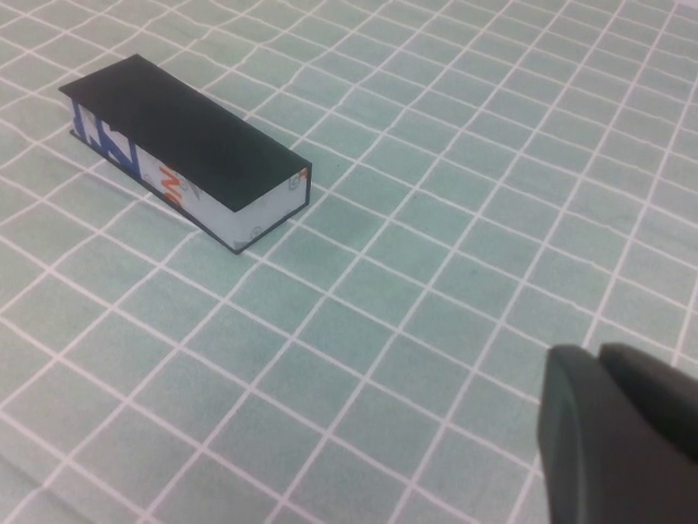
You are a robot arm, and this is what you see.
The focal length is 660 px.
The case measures 75 mm across.
